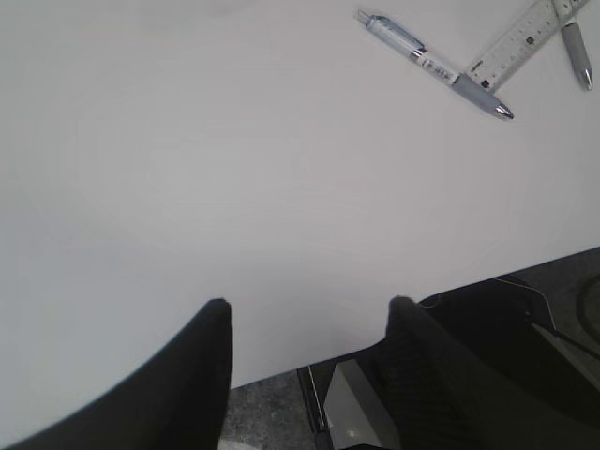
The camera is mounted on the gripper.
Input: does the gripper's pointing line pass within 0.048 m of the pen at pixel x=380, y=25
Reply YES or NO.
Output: NO
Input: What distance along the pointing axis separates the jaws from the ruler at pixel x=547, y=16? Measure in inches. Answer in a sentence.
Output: Counting only the direction the gripper points, the ruler at pixel x=547, y=16 is ahead of the jaw tips by 12.1 in.
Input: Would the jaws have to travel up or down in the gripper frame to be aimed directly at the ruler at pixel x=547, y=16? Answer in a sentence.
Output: To aim directly at the ruler at pixel x=547, y=16, the end effector must shift, in its own frame, up.
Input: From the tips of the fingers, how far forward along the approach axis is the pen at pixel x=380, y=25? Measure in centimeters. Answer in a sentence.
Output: For the fingertips to be even with the pen at pixel x=380, y=25, the arm must advance 29.3 cm.
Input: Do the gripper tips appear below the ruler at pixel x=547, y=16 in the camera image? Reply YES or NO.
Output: YES.
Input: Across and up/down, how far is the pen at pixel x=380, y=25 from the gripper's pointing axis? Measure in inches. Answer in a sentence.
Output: In gripper coordinates, pointing the fingers straight at the pen at pixel x=380, y=25 calls for a shift of 2.3 in right and 3.0 in up.
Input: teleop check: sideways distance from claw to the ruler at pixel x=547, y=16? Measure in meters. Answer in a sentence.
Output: For the fingers to line up with the ruler at pixel x=547, y=16, the hand should shift 0.195 m right.
